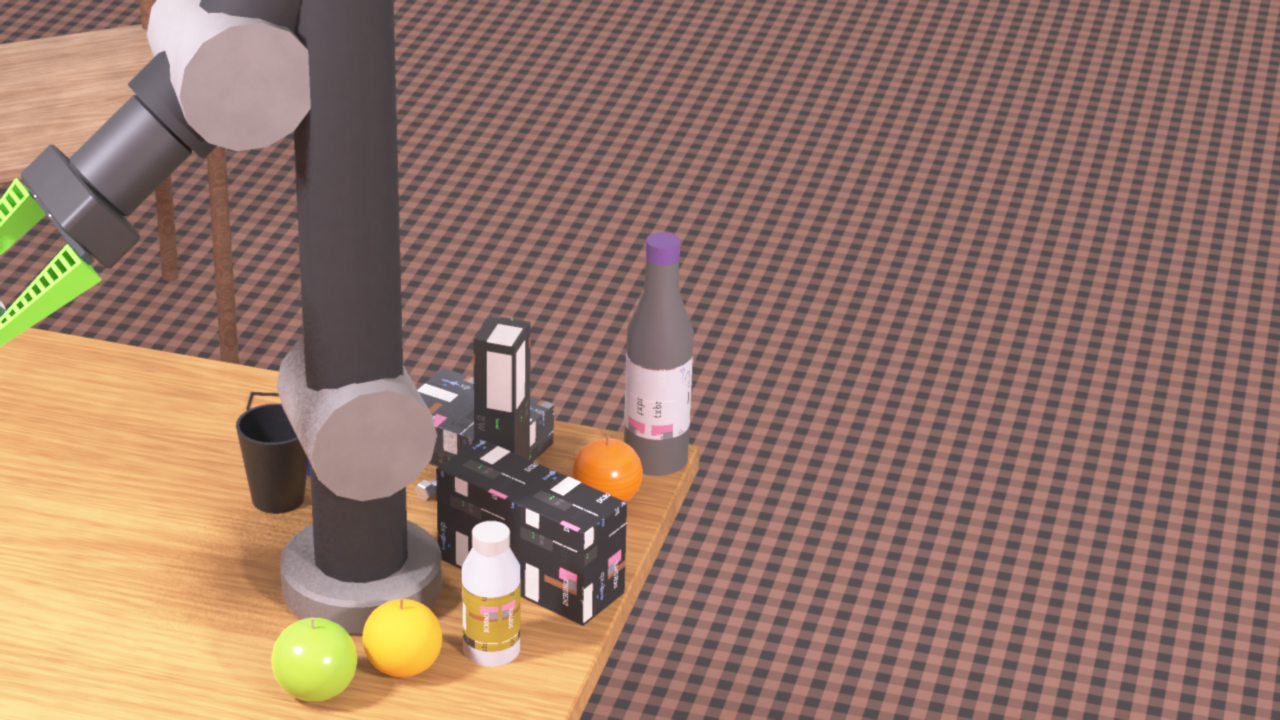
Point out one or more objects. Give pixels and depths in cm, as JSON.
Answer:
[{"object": "box", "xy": [542, 525], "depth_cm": 221.8}]

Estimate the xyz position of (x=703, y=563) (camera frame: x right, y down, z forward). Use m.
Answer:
(0.091, 0.292, 3.810)

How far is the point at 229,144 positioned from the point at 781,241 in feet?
8.836

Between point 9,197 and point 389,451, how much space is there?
0.361 m

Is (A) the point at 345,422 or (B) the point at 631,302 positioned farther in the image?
(B) the point at 631,302

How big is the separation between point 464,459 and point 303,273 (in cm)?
26.7

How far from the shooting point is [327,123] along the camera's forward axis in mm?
2003

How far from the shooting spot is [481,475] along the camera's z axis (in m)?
2.260

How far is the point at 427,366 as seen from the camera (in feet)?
13.934

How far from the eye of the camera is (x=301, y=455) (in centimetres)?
234.5

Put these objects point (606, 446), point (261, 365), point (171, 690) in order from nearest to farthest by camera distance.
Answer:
point (171, 690) < point (606, 446) < point (261, 365)

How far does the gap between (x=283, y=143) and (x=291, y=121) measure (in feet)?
9.614

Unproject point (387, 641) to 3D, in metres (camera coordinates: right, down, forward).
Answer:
(-0.204, 0.228, 2.143)

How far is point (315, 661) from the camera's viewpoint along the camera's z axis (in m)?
2.110

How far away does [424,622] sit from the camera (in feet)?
7.065

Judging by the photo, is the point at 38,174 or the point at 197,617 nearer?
the point at 38,174

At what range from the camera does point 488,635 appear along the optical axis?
85.68 inches

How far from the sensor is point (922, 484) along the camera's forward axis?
3996 mm
